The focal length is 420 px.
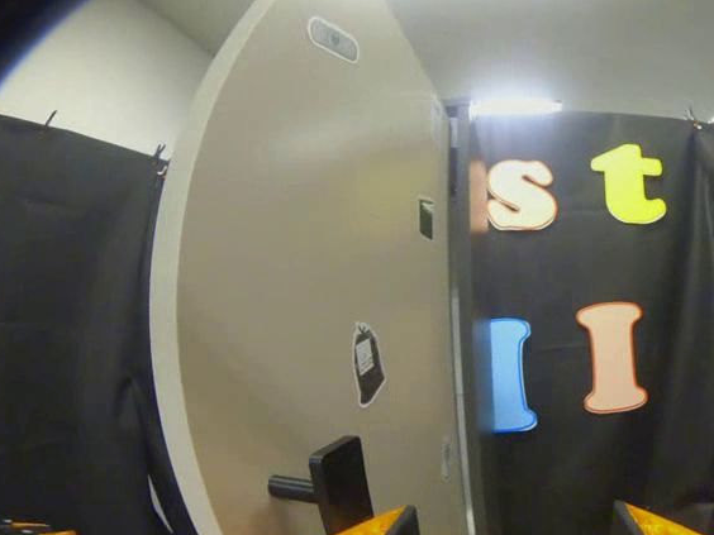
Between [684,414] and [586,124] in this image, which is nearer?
[684,414]

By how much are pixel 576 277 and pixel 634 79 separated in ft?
2.888

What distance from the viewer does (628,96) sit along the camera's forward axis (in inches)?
39.66

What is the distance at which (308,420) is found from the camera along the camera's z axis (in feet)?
0.582

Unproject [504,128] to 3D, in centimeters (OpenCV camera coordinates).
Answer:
(34.4, -42.7, 96.4)

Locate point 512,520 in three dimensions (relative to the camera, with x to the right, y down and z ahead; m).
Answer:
(0.325, 0.689, 0.746)

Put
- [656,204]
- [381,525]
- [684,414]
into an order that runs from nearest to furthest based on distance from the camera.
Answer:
[381,525], [684,414], [656,204]

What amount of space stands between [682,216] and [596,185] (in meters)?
0.245

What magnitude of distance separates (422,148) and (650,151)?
0.876 metres

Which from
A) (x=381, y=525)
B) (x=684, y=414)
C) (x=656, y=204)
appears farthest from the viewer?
(x=656, y=204)

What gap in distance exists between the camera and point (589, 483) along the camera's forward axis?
0.711 metres

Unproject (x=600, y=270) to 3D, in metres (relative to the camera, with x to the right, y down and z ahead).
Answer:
(0.557, -0.009, 0.821)

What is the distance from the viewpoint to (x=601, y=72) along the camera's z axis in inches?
41.75

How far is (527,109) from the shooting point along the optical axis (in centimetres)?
99.2

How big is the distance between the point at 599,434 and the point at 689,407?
0.235m

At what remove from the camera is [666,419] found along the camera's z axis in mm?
678

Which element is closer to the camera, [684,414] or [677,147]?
[684,414]

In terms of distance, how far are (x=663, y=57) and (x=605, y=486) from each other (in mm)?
1572

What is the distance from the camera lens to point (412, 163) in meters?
0.345

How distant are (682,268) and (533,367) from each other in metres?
0.474

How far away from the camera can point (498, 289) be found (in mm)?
867

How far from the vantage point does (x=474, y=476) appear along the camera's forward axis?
349mm

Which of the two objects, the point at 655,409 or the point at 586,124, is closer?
the point at 655,409
